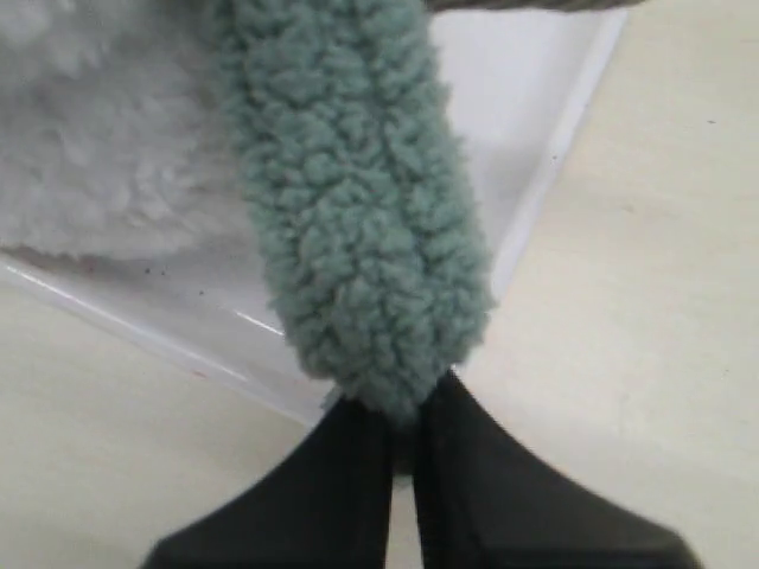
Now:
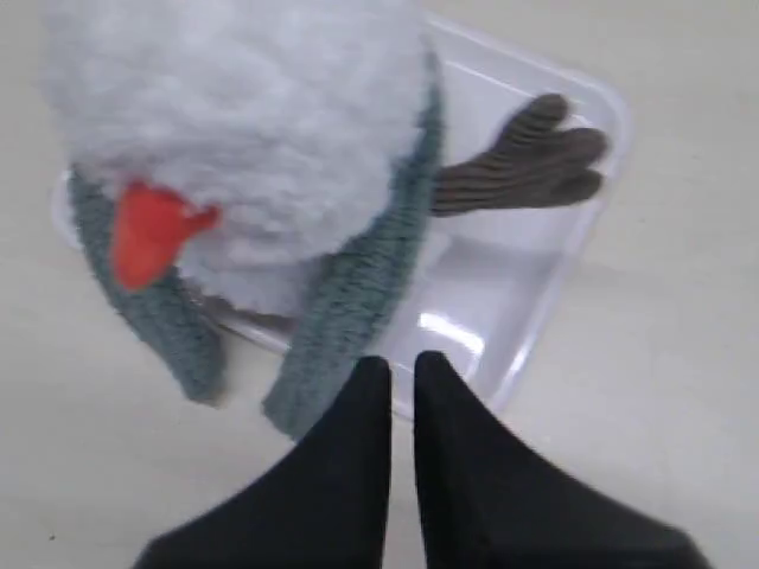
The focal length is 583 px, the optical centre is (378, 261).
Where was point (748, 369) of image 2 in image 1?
[748, 457]
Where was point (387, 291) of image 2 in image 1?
moved
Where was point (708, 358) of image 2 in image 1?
[695, 436]
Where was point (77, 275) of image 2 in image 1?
out of view
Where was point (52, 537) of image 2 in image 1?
out of view
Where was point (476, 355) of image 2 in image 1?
hidden
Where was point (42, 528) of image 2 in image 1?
out of view
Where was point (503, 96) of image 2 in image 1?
out of view
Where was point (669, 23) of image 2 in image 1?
out of view
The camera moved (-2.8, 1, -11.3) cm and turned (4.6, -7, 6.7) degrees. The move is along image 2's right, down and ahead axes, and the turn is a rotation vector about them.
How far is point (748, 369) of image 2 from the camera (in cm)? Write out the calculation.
Same point in image 1: (748, 457)
Lens distortion: small
With the camera's turn undone = (748, 457) rotated by (-4.6, 7, -6.7) degrees = (897, 477)
Shift in x = 897 - 748 = 149 px
Pixels from centre = 897 - 378 = 519 px
Depth = (focal length * move right - pixels from centre * move ahead) / shift = (583 * (-2.8) - 519 * (-11.3)) / 149 = (-1632.4 - (-5864.7)) / 149 = 4232.3 / 149 = 28.4 cm
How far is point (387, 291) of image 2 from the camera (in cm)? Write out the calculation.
Same point in image 1: it moved, so can't triangulate
Estimated depth: about 21.1 cm
